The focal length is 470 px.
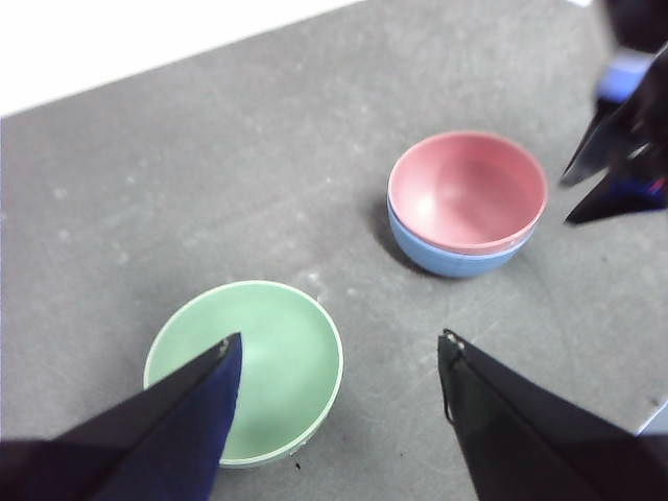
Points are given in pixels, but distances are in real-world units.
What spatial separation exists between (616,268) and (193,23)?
2.313 ft

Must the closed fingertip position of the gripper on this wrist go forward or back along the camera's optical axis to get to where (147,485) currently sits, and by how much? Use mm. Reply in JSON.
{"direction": "back", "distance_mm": 51}

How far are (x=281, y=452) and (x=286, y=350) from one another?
0.384ft

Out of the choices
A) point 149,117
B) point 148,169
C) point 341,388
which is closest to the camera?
point 341,388

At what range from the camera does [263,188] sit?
596 millimetres

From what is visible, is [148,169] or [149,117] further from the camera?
[149,117]

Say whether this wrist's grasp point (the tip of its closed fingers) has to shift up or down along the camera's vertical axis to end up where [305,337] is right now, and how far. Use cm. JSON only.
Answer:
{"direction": "down", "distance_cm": 4.9}

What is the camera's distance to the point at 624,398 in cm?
42.9

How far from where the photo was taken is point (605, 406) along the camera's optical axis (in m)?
0.42

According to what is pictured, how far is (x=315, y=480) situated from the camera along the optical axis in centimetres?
38.1

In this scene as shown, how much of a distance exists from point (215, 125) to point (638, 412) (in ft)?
1.98

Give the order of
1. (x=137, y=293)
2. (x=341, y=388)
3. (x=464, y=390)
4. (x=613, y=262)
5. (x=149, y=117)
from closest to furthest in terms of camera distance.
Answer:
(x=464, y=390) < (x=341, y=388) < (x=137, y=293) < (x=613, y=262) < (x=149, y=117)

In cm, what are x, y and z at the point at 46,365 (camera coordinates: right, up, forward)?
(-27.2, -10.6, 43.8)

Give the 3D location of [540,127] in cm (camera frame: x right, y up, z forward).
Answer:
(28.4, 17.7, 68.2)

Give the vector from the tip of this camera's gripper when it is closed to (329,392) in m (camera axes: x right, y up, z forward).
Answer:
(-0.010, -0.081, 0.229)

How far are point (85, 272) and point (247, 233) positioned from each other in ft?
0.57

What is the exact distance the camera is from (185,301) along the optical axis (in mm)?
486

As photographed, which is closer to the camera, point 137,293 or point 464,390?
point 464,390

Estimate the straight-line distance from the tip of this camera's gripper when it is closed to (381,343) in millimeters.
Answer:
336

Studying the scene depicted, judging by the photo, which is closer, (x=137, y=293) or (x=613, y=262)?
(x=137, y=293)

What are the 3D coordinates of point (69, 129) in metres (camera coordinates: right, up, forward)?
(-0.378, 0.168, 0.661)

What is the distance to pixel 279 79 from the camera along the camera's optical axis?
29.64 inches

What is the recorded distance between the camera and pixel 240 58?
790 mm

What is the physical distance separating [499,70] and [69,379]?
73.9cm

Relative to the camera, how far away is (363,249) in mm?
535

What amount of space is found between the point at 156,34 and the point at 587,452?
0.83 m

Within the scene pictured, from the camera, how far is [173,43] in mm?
766
